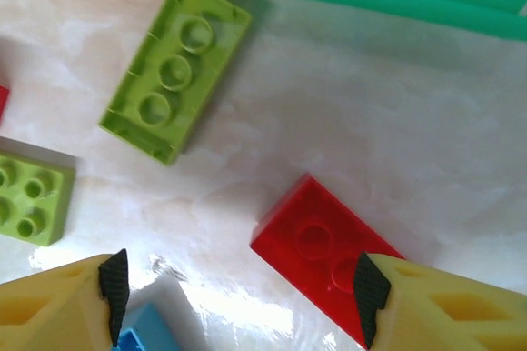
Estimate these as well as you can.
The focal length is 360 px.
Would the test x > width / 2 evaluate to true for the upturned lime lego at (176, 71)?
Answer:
no
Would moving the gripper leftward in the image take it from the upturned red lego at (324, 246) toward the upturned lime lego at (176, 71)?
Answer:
yes
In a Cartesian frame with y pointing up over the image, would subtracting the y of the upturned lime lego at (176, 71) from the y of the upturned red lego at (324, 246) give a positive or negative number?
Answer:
negative
